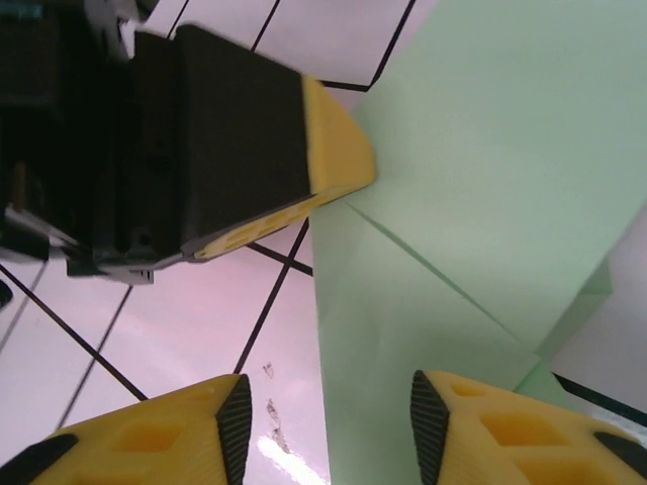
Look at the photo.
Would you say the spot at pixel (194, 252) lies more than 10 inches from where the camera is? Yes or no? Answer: no
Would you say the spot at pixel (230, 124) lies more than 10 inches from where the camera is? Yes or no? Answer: no
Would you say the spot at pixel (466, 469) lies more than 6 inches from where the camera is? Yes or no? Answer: no
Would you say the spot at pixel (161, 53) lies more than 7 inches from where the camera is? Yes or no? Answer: no
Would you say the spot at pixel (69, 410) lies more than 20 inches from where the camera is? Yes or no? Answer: no
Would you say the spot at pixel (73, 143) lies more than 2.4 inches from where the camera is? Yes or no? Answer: yes
